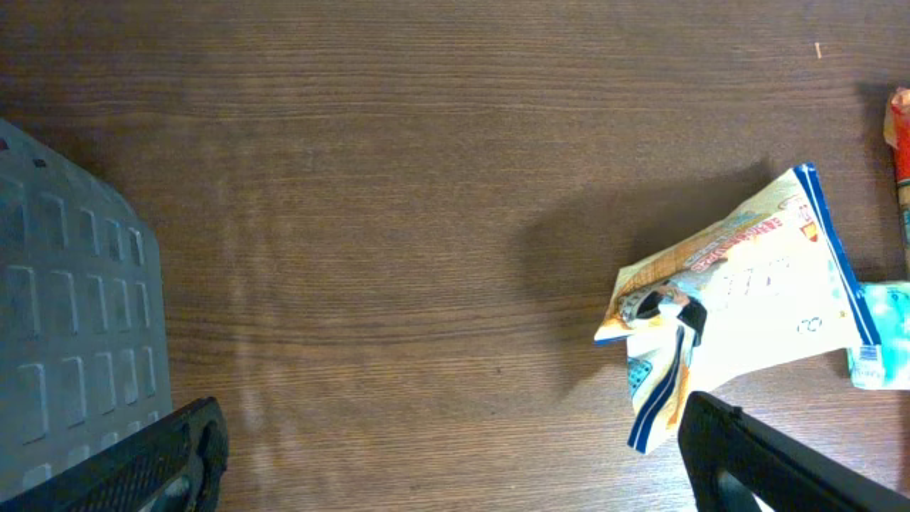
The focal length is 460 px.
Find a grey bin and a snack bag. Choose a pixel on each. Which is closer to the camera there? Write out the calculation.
Grey bin: pixel (83, 349), depth ~ 21.4 cm
Snack bag: pixel (741, 303), depth ~ 29.8 cm
Compare the depths: 21.4 < 29.8
Closer to the camera: grey bin
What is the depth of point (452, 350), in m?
0.322
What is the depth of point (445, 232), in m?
0.331
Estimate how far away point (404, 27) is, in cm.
34.6
